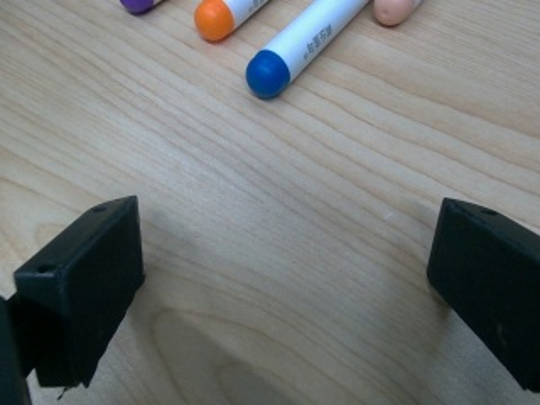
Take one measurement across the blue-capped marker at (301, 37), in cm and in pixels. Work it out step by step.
Real size: about 1.4 cm
Edges: (289, 25), (318, 54)
Size in the image = sqrt((318 - 289)^2 + (54 - 25)^2) = 41 px
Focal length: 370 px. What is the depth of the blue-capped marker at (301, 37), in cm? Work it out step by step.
Depth = focal length * real size / size in the image = 370 * 1.4 / 41 = 12.6 cm
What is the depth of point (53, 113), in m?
0.13
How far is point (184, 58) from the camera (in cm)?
14.2
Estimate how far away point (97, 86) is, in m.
0.14
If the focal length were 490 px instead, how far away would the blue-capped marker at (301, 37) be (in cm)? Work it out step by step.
Depth = focal length * real size / size in the image = 490 * 1.4 / 41 = 16.7 cm
